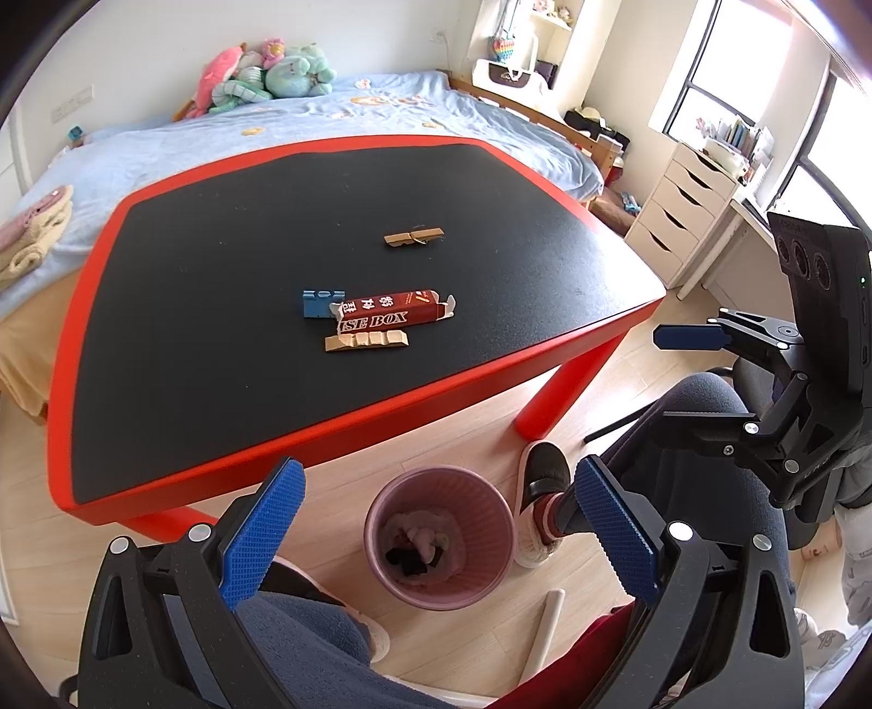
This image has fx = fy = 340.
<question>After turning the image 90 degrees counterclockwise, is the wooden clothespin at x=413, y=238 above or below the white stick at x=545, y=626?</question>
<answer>below</answer>
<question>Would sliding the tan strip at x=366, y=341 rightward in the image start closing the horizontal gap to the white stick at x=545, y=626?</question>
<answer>yes</answer>
